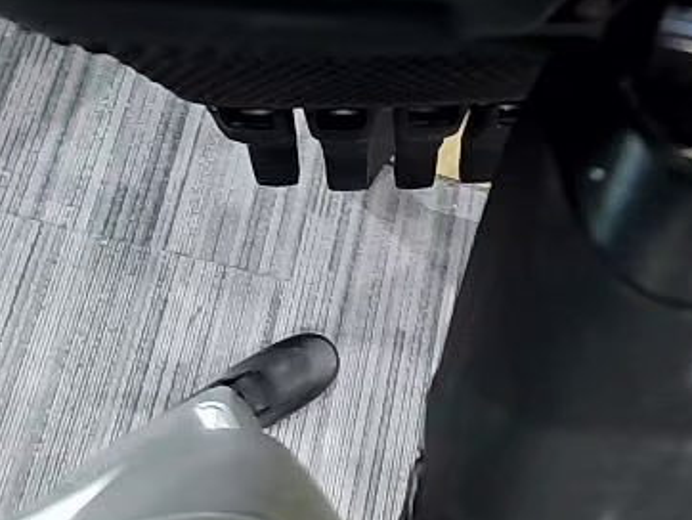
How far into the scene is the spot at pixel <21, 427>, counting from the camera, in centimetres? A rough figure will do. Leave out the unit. 58
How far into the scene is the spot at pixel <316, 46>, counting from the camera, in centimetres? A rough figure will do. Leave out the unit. 6
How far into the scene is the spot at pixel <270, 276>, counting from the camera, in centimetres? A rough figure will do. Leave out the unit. 64
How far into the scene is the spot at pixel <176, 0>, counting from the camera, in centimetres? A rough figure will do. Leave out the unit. 5
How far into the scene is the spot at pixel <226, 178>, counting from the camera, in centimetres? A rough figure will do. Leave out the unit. 66
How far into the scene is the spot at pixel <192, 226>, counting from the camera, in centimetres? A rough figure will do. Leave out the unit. 64
